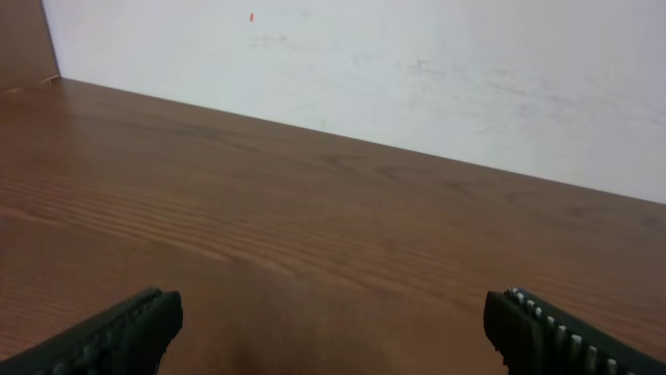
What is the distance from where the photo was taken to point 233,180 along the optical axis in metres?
0.457

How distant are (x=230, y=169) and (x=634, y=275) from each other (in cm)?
55.1

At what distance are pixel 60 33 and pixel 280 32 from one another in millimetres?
411

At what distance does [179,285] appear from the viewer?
30.3 cm

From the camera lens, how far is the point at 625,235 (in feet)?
1.664

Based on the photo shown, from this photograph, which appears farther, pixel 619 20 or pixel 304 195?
pixel 619 20

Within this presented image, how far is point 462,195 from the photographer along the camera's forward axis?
1.733 feet

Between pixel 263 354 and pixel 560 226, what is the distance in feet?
1.513

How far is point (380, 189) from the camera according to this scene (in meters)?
0.502

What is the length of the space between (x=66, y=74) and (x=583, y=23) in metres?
0.909

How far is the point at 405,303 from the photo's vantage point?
0.328 meters

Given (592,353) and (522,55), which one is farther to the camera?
(522,55)

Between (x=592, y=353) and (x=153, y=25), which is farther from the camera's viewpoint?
(x=153, y=25)

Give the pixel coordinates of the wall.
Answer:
(417, 72)

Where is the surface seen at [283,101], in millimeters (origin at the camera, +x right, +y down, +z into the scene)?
(-96, -161, 623)

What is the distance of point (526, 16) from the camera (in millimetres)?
509

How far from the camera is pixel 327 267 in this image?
35.2 centimetres

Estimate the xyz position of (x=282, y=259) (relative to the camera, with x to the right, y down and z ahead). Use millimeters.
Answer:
(-55, 73, 350)
